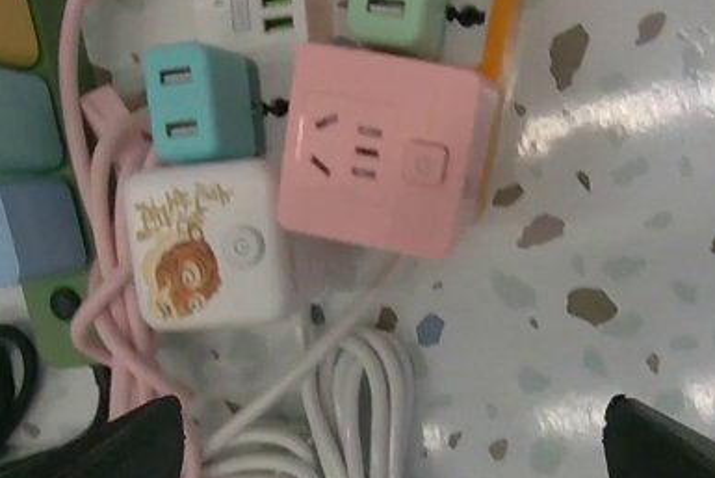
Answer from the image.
[request] If the photo is revealed on screen with a downward wipe, which of the teal plug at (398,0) or the pink socket cube at (390,132) shows up first?
A. the pink socket cube B. the teal plug
[reply] B.
[request] Suppose the wrist-camera picture is spun 180 degrees. Of the teal plug or the pink socket cube at (390,132), which ends up closer to the image's bottom?
A. the teal plug B. the pink socket cube
[reply] A.
